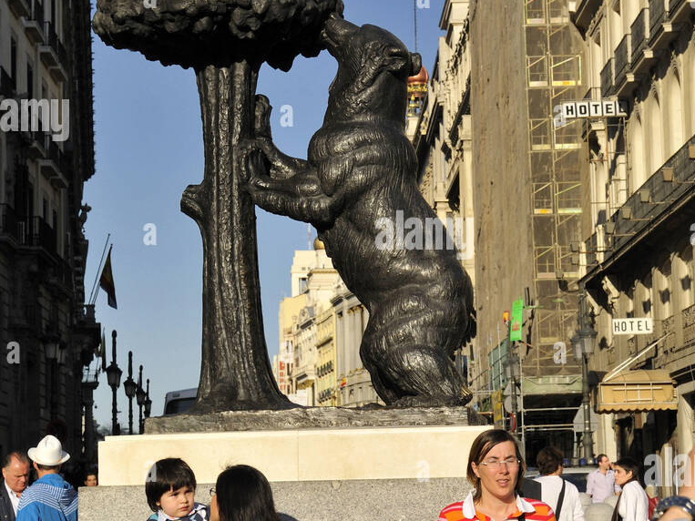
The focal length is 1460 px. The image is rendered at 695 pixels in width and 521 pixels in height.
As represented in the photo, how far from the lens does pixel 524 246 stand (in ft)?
159

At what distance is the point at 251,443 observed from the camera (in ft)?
24.0

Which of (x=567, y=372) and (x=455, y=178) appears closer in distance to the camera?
(x=567, y=372)

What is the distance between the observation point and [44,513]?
28.2 feet

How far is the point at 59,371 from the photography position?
57402 mm

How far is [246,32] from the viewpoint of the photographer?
7623mm

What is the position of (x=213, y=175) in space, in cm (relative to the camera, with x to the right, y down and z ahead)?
(-72, -46, 794)

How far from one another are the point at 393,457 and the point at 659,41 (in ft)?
104

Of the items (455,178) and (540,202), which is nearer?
(540,202)

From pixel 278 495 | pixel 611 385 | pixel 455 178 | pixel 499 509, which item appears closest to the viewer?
pixel 499 509

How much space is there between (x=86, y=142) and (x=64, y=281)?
24.5 m

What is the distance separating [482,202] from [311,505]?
55458 mm

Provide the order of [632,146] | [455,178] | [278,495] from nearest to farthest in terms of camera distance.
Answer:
[278,495]
[632,146]
[455,178]

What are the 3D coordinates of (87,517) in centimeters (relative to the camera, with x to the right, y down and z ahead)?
(-124, 123, 706)

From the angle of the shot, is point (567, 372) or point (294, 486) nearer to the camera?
point (294, 486)

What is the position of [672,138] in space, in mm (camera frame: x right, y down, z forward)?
(8352, -3128, 37183)

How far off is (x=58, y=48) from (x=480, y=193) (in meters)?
18.6

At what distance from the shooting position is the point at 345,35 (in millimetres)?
8008

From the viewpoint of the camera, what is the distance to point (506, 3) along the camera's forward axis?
5242 centimetres

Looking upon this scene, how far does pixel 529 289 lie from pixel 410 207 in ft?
132

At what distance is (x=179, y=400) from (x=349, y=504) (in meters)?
14.3

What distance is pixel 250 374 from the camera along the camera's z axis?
777cm

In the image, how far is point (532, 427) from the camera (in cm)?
4362
